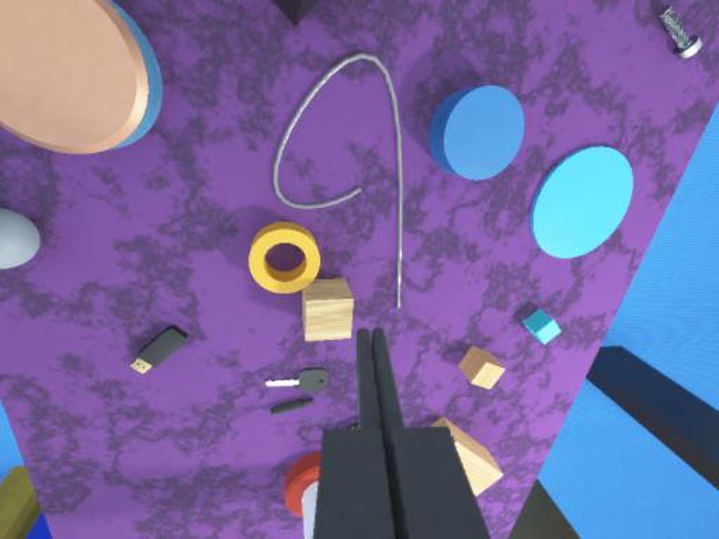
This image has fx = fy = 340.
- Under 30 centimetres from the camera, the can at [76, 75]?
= yes
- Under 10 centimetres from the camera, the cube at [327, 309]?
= no
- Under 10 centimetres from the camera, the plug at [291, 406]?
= no
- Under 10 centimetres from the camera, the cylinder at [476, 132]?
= no
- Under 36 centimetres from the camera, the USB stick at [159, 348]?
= yes
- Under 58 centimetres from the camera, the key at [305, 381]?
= yes
